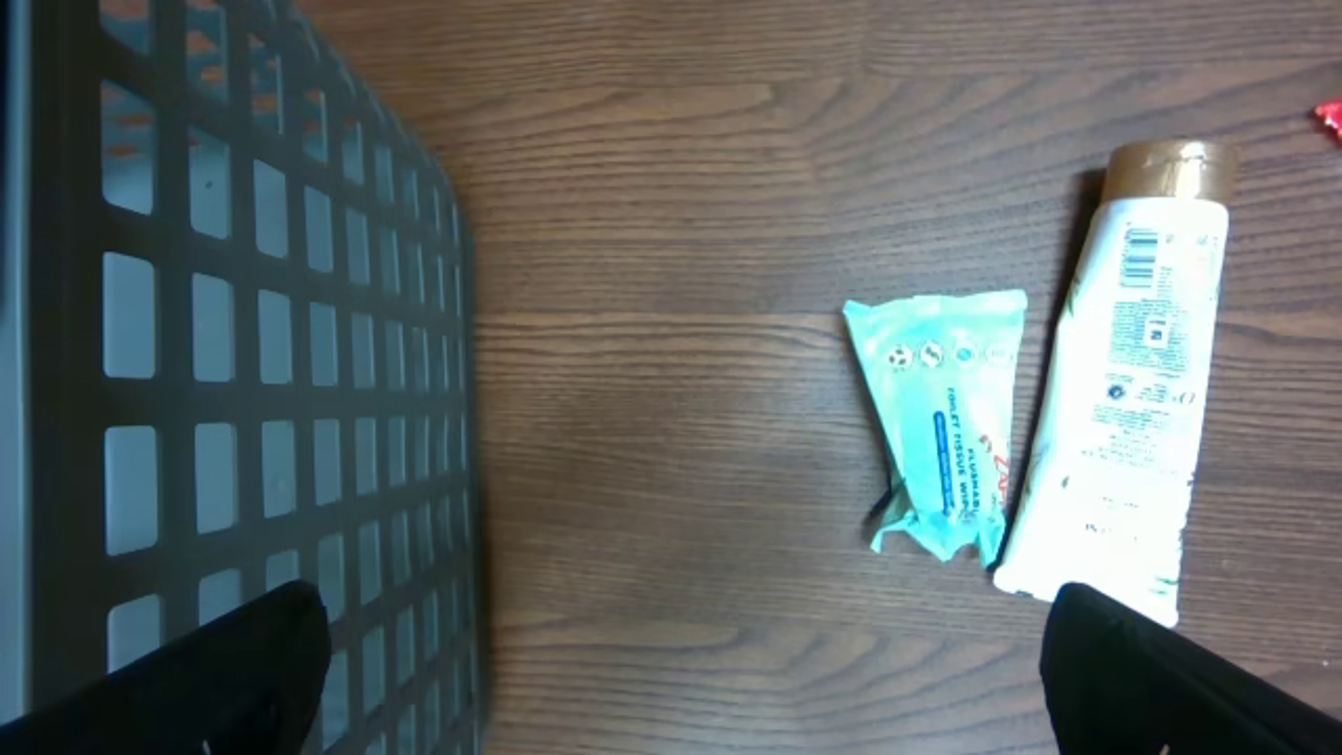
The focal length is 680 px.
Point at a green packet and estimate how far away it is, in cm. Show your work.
Pixel: (934, 342)
Edges: (934, 297), (951, 557)
Span in the image = √((951 − 934)² + (557 − 297)²) = 261 px
Physical span ≈ 12.1 cm
Depth = focal length × physical span / span in the image = 680 × 12.1 / 261 = 31.5 cm
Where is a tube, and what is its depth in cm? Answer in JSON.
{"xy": [1097, 535], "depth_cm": 30.6}
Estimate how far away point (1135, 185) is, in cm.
29.7
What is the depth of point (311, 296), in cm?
20.8
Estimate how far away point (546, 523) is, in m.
0.371
